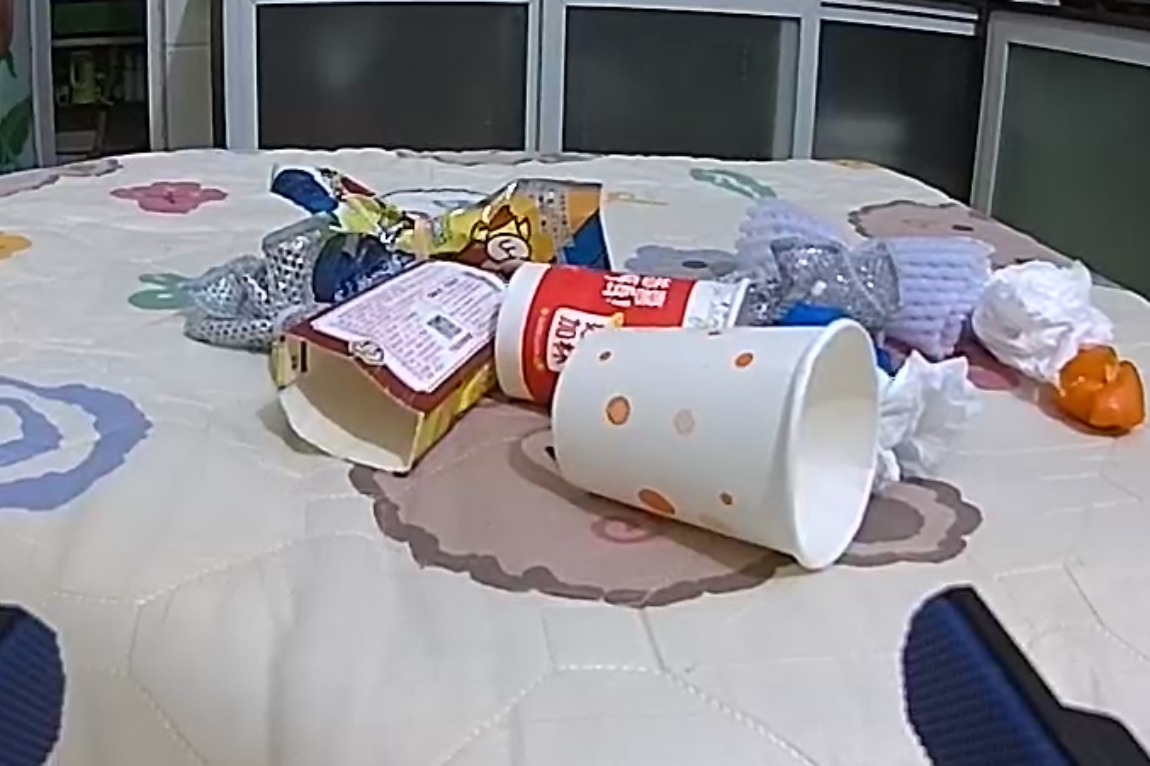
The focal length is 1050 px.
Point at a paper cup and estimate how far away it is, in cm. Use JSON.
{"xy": [739, 432], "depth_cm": 26.8}
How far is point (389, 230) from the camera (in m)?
0.51
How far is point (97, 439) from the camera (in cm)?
35.0
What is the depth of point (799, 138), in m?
1.74
